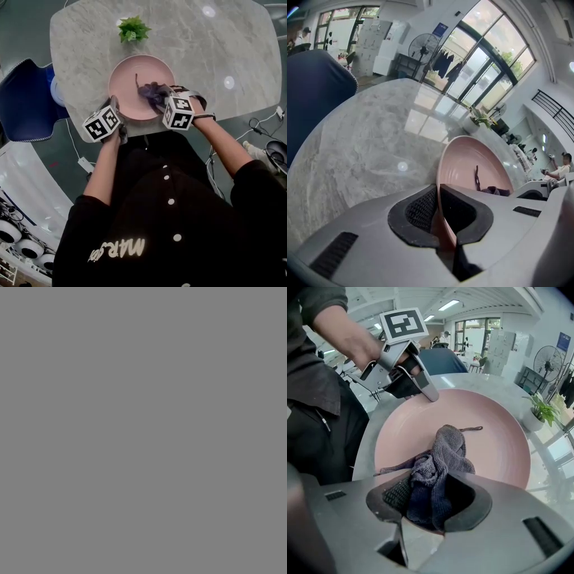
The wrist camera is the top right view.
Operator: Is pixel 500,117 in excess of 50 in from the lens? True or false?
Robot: True.
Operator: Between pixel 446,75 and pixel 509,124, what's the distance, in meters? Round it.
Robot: Just about 4.63 m.
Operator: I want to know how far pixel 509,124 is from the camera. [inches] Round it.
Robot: It's 151 in away.
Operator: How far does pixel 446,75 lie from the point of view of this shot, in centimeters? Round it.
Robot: Approximately 236 cm.
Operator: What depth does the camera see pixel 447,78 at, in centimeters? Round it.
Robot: About 248 cm from the camera.
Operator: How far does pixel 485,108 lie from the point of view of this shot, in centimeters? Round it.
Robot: Pixel 485,108 sits about 323 cm away.
